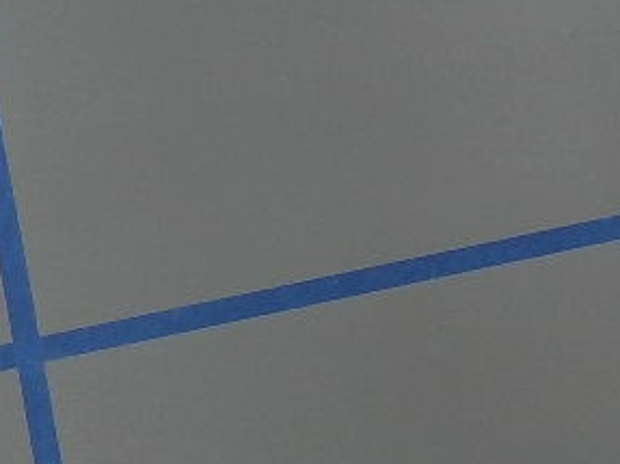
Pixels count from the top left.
> Q: distance between the surface at (137, 141) and the surface at (441, 443), in meters? Format: JSON
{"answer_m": 0.171}
> Q: distance between the surface at (260, 443) and the surface at (478, 124), in meters? Format: JSON
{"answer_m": 0.155}
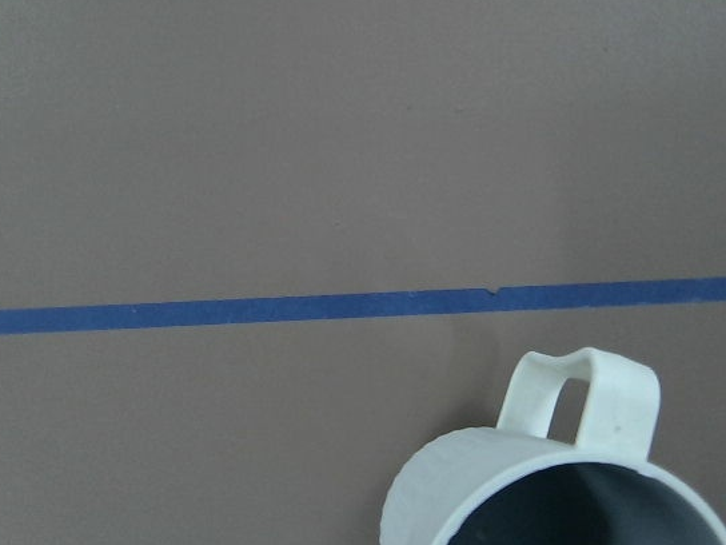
> Q: distance between the surface at (418, 335) and the surface at (138, 83), in meters? Format: JSON
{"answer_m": 0.157}
> Q: distance between the surface at (275, 209) and the surface at (314, 127), in meters? Format: JSON
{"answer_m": 0.038}
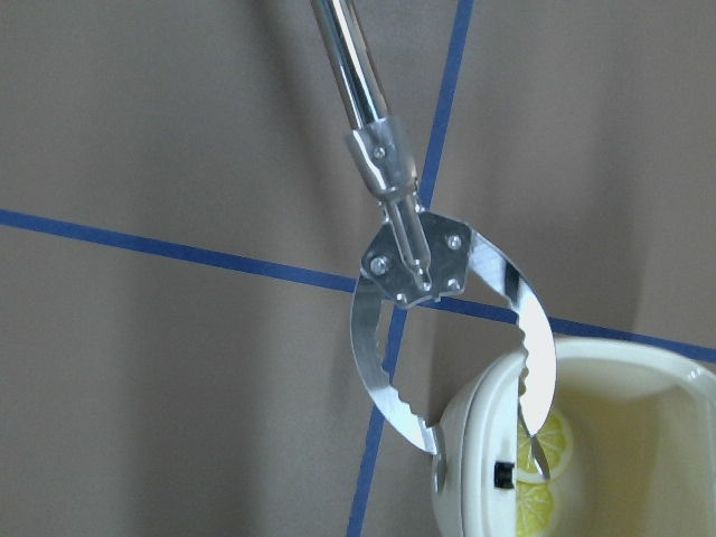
> Q: distance between the surface at (542, 110) and the surface at (246, 122), in meters? Format: JSON
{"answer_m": 0.199}
> Q: distance between the surface at (624, 55) and the surface at (170, 124), in meters? Format: JSON
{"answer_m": 0.309}
